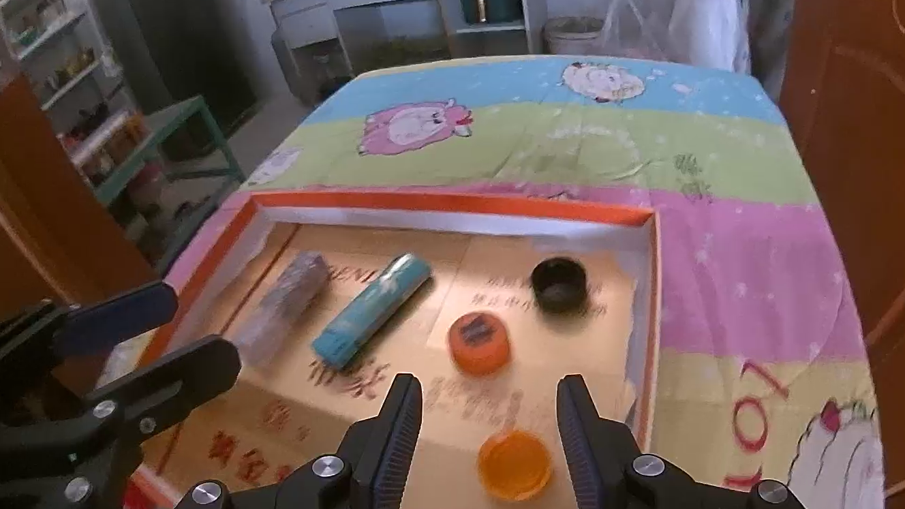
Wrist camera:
The photo places the open orange cap at a depth of 15.8 cm.
The photo places the teal lighter @ 375,308 at a depth of 22.1 cm.
The photo places the striped cartoon-sheep cloth at a depth of 23.9 cm.
The photo places the dark insert at a depth of 21.3 cm.
The photo places the grey patterned lighter @ 289,304 at a depth of 23.2 cm.
